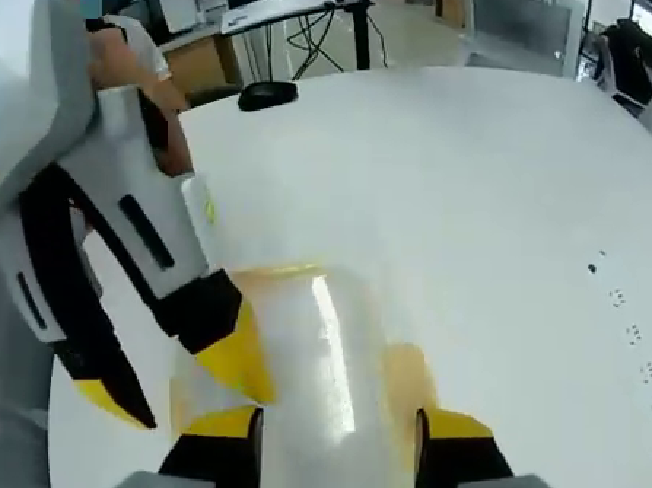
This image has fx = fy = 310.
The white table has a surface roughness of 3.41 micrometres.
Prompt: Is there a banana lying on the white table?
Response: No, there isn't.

Prompt: How far away from the viewer does the spot at <363, 447> sit in cm? Digits only.
Response: 16.9

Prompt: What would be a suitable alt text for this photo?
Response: Robot grippers with yellow fingertips reach over a white table in a cluttered office or lab.

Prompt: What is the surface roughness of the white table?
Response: The white table's surface roughness is 3.41 micrometres.

Prompt: Depth-wise, which is further back, the spot at <184, 31> or the point at <362, 37>?
Response: spot at <184, 31>

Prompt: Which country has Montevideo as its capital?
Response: Uruguay

Prompt: How far off is the spot at <547, 41> from whoever took this picture in cm? Digits only.
Response: 63.7

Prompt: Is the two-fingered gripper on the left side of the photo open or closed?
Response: Its two fingers are spread open.

